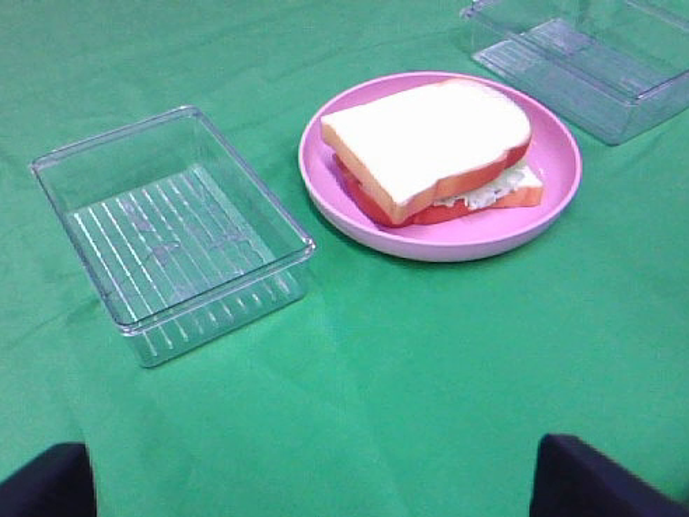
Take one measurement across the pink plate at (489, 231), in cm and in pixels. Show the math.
Actual size ≈ 20.7 cm
Opposite edges: (300, 166), (580, 166)
Size in the image = 580 - 300 = 280 px
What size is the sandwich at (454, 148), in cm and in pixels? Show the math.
Actual size ≈ 14.2 cm
Opposite edges: (337, 170), (530, 135)
Size in the image = √((530 - 337)² + (170 - 135)²) = 196 px
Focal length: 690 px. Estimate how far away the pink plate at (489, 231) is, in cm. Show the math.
Depth = focal length · actual size / size in the image = 690 · 20.7 / 280 = 51.0 cm
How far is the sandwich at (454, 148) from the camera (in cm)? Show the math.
Depth = focal length · actual size / size in the image = 690 · 14.2 / 196 = 50.0 cm
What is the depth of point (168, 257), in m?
0.503
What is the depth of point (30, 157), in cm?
58.8
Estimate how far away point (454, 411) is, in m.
0.414
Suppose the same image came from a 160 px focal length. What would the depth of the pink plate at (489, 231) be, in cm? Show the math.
Depth = focal length · actual size / size in the image = 160 · 20.7 / 280 = 11.8 cm
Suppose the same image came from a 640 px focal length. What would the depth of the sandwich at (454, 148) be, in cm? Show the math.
Depth = focal length · actual size / size in the image = 640 · 14.2 / 196 = 46.4 cm
